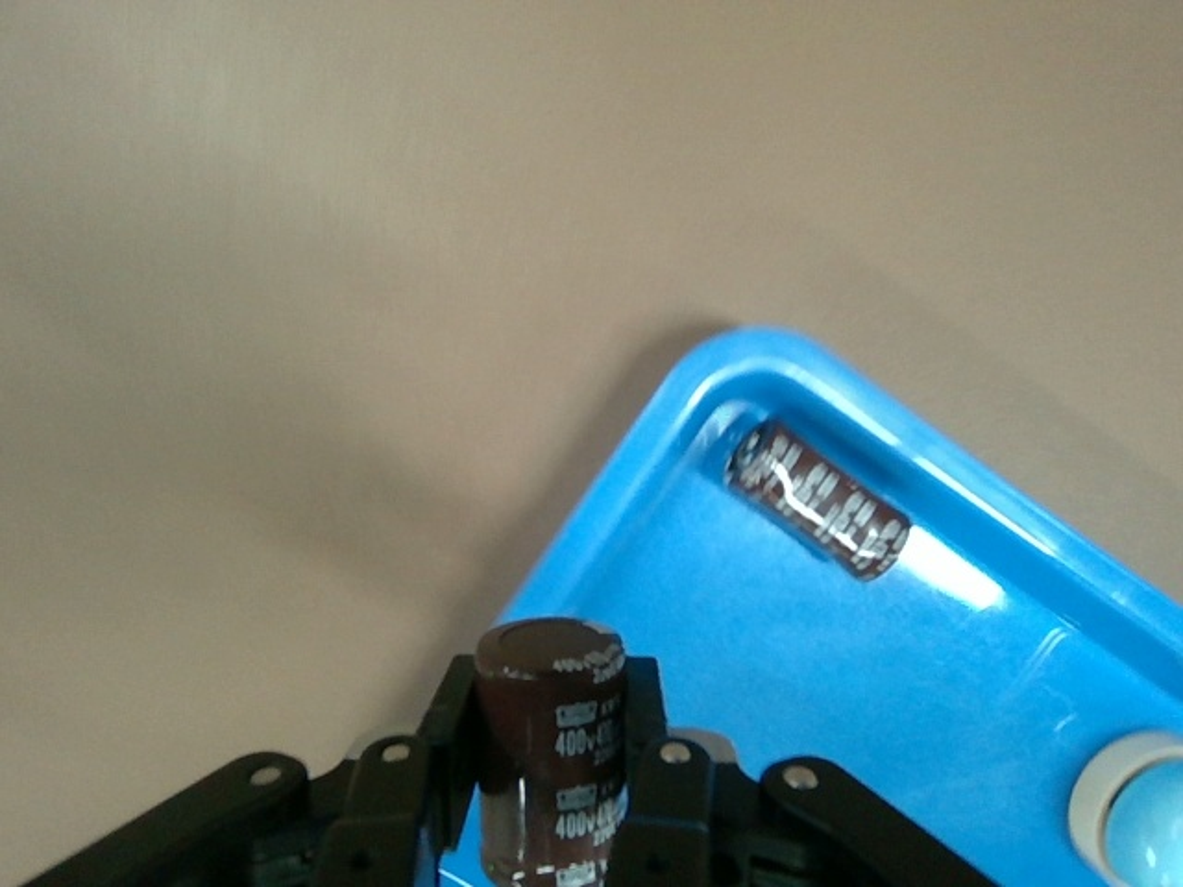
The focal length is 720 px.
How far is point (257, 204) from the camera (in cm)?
24.5
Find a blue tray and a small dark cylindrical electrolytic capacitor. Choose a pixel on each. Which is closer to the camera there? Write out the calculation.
Blue tray: pixel (963, 679), depth ~ 27.7 cm
Small dark cylindrical electrolytic capacitor: pixel (773, 466), depth ~ 23.3 cm
Depths: 23.3 < 27.7
Closer to the camera: small dark cylindrical electrolytic capacitor
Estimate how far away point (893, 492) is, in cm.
26.2
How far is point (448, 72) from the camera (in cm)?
24.3
